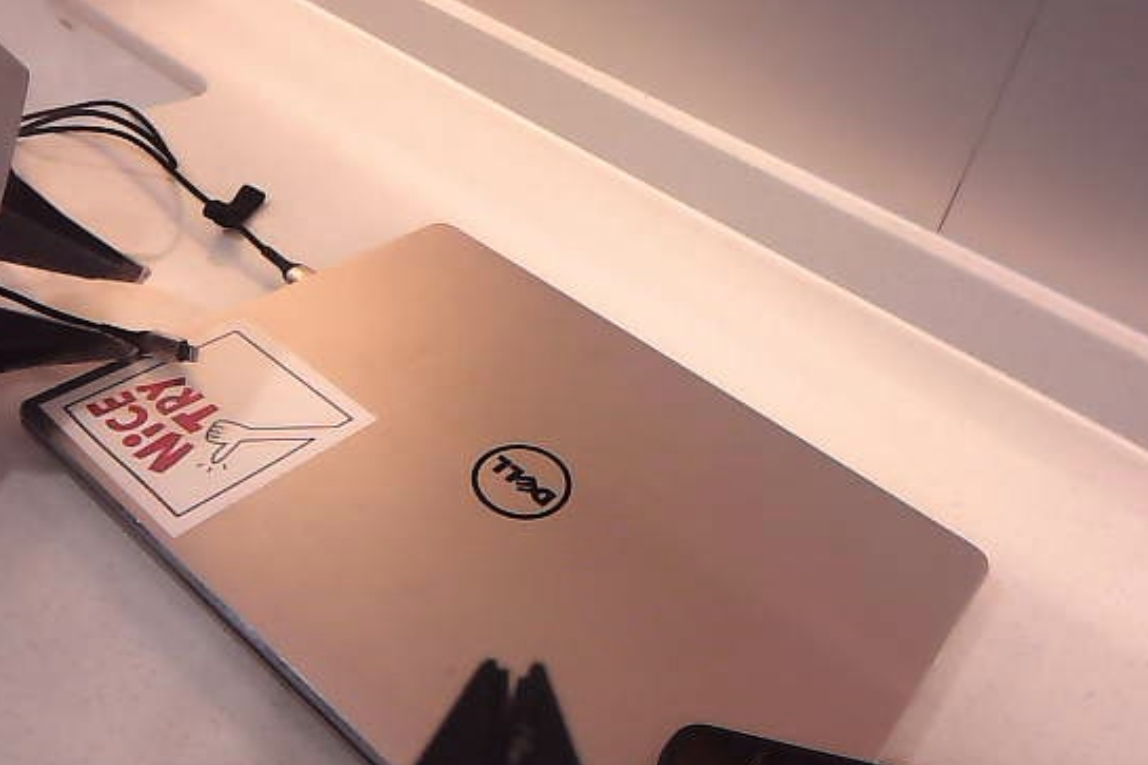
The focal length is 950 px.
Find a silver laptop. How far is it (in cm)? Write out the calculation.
Position in the image: (418, 471)
Edges: (197, 363), (828, 749)
Apparent size = √((828 − 197)² + (749 − 363)²) = 740 px
True size ≈ 28.5 cm
Distance from the camera = focal length × true size / apparent size = 950 × 28.5 / 740 = 36.6 cm
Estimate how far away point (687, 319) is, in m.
0.528
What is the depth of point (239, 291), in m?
0.477
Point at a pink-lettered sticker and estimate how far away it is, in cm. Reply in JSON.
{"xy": [199, 435], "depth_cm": 37.0}
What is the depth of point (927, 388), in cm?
51.6
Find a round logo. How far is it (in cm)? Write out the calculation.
Position in the image: (521, 481)
Edges: (472, 481), (569, 481)
Apparent size = 569 − 472 = 97 px
True size ≈ 3.9 cm
Distance from the camera = focal length × true size / apparent size = 950 × 3.9 / 97 = 38.2 cm
